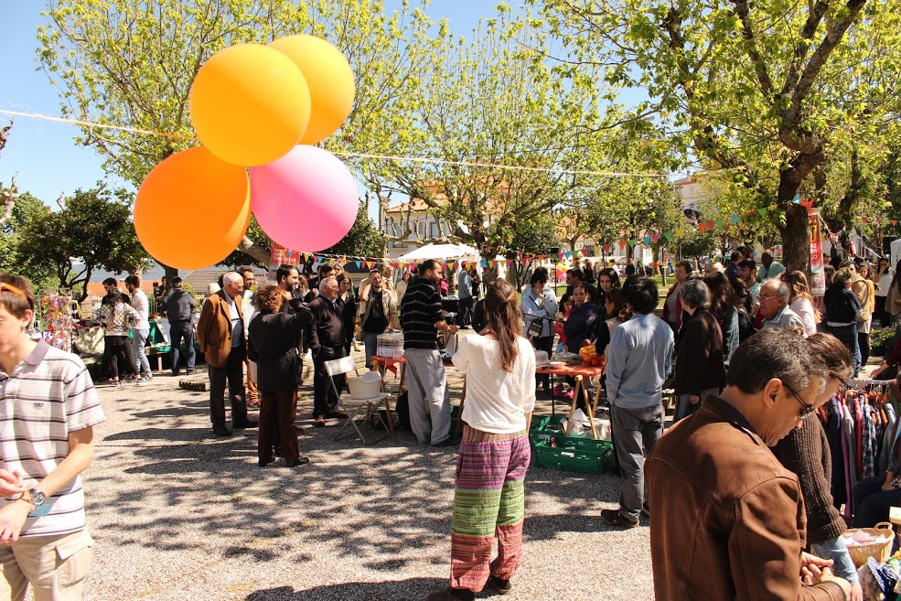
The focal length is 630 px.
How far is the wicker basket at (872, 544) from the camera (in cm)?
285.9
